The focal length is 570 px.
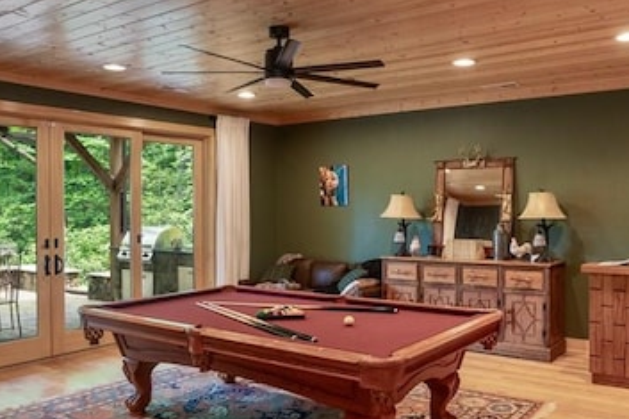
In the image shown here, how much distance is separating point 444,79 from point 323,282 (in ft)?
8.95

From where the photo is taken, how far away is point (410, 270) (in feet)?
19.2

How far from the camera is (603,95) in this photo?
16.7ft

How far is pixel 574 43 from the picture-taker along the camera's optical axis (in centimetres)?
393

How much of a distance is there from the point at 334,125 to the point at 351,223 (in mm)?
1255

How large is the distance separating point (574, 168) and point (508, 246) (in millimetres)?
1003

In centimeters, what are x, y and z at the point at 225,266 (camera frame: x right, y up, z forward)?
(-101, -68, 696)

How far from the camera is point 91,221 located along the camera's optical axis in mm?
6146

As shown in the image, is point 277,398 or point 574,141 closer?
point 277,398

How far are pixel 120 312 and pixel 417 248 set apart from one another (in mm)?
3221

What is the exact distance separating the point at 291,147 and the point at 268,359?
5.07m

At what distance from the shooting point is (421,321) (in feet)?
11.0

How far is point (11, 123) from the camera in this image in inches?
220

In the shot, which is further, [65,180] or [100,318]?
[65,180]

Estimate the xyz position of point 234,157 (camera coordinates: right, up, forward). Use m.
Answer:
(-0.92, 0.62, 7.11)

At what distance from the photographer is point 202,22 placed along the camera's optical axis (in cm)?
381

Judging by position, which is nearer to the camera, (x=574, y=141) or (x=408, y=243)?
(x=574, y=141)

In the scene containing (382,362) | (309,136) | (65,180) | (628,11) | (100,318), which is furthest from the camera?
(309,136)

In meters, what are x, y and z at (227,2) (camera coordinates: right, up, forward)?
(-0.48, 1.19, 3.42)

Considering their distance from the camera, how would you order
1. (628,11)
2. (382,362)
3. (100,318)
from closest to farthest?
(382,362)
(628,11)
(100,318)

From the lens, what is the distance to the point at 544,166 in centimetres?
547

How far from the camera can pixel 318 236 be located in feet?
24.2

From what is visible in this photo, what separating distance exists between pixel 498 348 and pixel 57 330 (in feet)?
13.9
